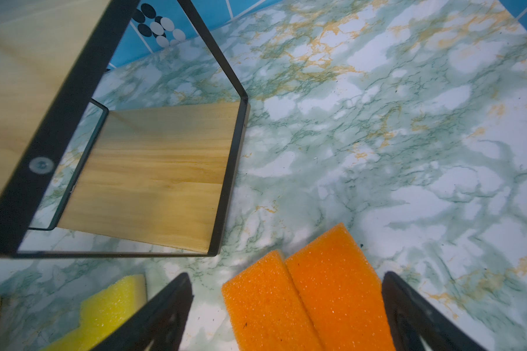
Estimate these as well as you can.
Question: Which horizontal direction in the frame should the gripper slide to get away from the orange rectangular foam sponge located at (x=338, y=283)?
1) left
2) right
Answer: 1

Question: Imagine someone sliding the yellow sponge located at (x=111, y=306) over to the orange rectangular foam sponge located at (x=338, y=283). Right or left, in the image?
1) left
2) right
Answer: 2

